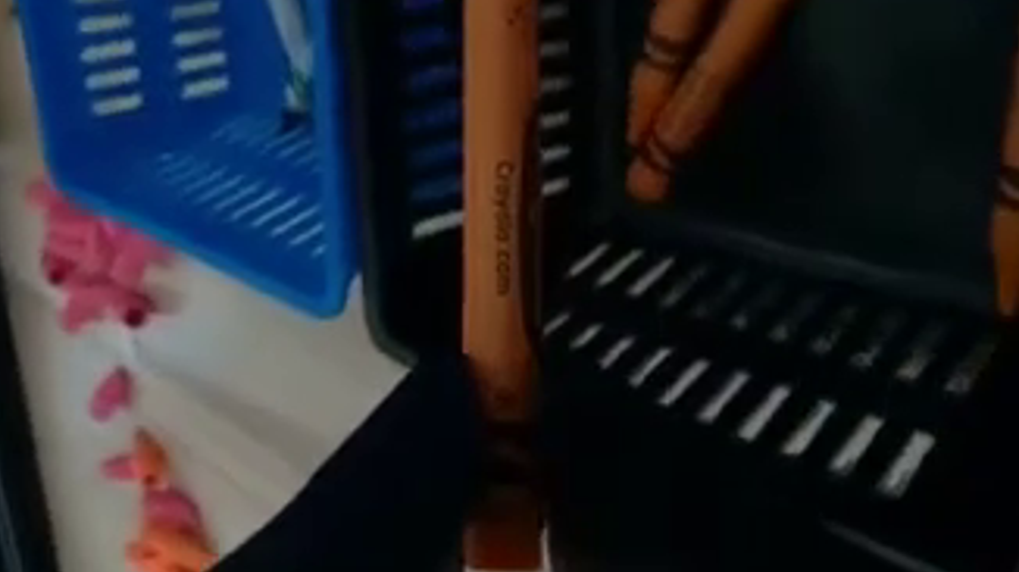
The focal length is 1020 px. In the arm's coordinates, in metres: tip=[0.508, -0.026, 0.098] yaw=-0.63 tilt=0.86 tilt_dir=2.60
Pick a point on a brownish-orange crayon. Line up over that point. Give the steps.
Brownish-orange crayon: at (498, 123)
Going straight down, the gripper lands at: (907, 197)
Error right in the image: about -0.009 m
Error up in the image: about 0.028 m
Image right, in the arm's axes = (cos(yaw), sin(yaw)) = (cos(-0.63), sin(-0.63)) = (0.808, -0.589)
Image up, in the arm's axes = (-sin(yaw), cos(yaw)) = (0.589, 0.808)
Move = error right * image right + error up * image up = -0.009 * (0.808, -0.589) + 0.028 * (0.589, 0.808) = (0.009, 0.028) m
Target = tip + move = (0.508, -0.026) + (0.009, 0.028) = (0.517, 0.002) m
Distance to move = sqrt(0.009^2 + 0.028^2) = 0.029 m
Lined up to begin with (within 0.02 m)? 0.029 >= 0.02, so no
